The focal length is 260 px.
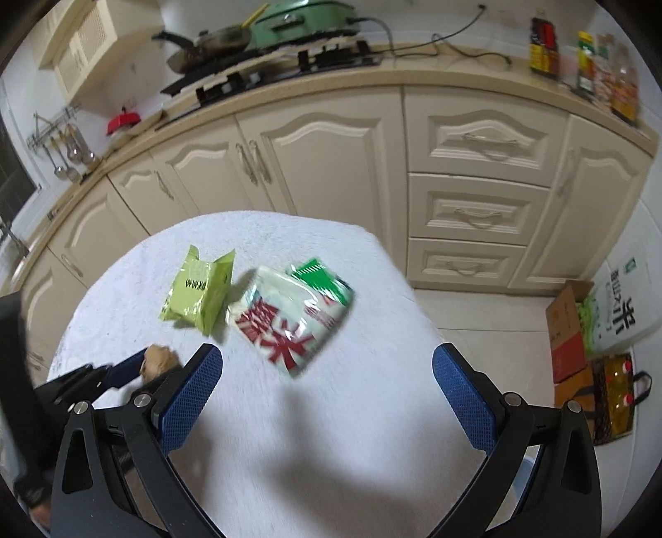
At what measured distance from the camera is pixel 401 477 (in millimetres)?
86

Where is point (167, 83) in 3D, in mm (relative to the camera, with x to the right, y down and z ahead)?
(-787, -946, 833)

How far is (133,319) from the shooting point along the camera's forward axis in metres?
0.198

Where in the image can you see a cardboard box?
(566,331)

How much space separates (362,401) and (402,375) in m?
0.024

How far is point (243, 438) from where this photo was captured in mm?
118

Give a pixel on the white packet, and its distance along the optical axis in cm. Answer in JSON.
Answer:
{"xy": [290, 319], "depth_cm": 14.5}

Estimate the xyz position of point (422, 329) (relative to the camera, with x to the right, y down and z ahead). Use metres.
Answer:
(0.053, 0.031, 0.129)

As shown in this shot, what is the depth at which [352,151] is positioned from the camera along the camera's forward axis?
0.510 meters

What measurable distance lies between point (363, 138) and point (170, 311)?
480 millimetres

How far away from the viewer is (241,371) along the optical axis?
0.479 feet

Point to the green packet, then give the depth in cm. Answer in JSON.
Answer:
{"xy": [199, 290], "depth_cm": 16.5}

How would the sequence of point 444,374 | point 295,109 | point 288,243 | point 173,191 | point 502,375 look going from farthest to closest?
point 173,191 → point 502,375 → point 295,109 → point 288,243 → point 444,374

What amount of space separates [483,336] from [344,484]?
826 mm

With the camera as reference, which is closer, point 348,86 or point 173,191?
point 348,86

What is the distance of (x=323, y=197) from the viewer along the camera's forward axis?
2.092 feet

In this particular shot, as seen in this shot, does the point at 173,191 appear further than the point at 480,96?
Yes

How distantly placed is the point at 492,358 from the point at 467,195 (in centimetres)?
52.8

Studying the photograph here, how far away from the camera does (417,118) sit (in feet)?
1.339

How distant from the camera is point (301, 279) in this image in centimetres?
15.5

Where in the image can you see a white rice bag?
(624, 306)
